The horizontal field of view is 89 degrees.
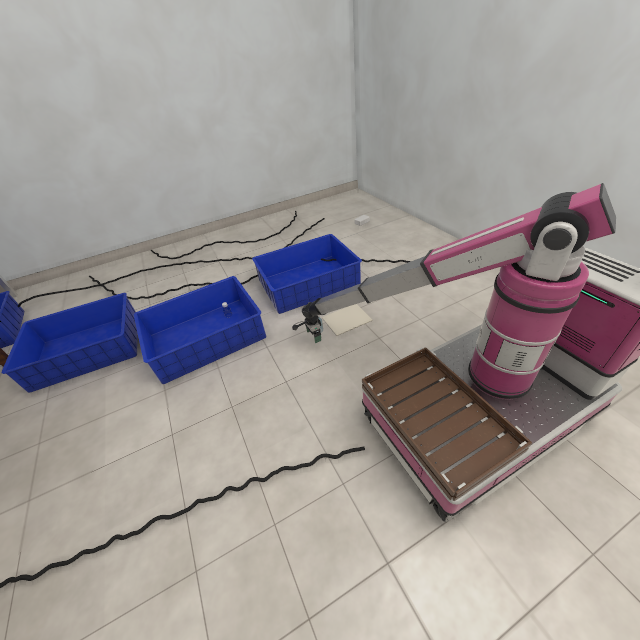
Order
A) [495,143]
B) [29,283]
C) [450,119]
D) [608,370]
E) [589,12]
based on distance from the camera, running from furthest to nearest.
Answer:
[29,283] > [450,119] > [495,143] > [589,12] > [608,370]

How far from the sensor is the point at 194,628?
3.378ft

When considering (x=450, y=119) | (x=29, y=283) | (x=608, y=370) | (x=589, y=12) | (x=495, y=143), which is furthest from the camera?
(x=29, y=283)

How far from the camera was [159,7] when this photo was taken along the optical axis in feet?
7.344

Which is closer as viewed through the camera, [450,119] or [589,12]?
[589,12]

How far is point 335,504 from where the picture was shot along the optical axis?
4.130ft

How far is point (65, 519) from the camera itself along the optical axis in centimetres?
131.7

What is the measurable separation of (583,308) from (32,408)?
2.595 m

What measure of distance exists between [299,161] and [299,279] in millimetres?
1542

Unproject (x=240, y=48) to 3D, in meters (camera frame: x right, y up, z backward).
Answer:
(-0.627, 2.142, -2.562)

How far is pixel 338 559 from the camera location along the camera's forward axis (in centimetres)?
112.7

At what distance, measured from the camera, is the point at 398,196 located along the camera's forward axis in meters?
3.147

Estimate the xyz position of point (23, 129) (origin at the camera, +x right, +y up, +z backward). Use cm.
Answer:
(-206.7, 132.8, -226.4)

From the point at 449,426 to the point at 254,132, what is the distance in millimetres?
2928

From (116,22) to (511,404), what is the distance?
10.728 ft

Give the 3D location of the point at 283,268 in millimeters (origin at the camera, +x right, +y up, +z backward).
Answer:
(-282, 398, -2509)

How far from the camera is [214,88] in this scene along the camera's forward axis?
2.627 metres

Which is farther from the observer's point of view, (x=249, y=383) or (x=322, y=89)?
(x=322, y=89)

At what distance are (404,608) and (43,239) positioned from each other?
3.401 metres

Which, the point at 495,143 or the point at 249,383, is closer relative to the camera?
the point at 249,383

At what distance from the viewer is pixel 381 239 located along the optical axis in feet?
9.129

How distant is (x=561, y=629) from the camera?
37.32 inches

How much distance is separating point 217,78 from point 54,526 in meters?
3.061
